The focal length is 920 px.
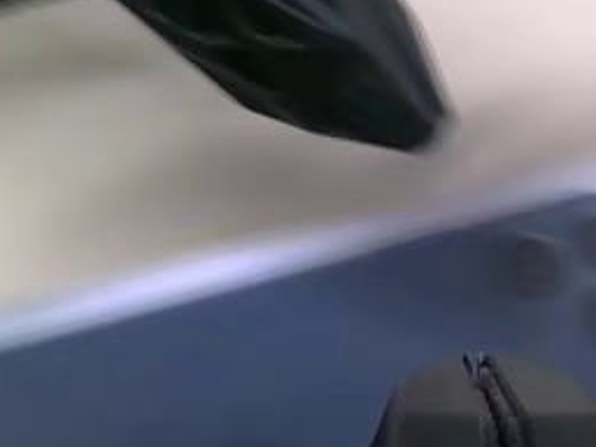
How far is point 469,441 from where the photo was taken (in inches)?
2.83

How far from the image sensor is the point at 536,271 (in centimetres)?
18.2

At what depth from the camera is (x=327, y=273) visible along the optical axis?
0.18 meters

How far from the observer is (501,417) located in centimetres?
7.5

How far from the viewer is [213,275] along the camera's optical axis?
0.18 metres

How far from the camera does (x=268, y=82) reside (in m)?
0.15

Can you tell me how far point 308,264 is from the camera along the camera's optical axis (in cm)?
17.9

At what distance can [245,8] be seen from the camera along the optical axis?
0.482 feet

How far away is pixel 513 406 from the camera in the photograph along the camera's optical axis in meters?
0.08

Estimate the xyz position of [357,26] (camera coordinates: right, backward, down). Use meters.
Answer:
(0.009, -0.141, -0.029)
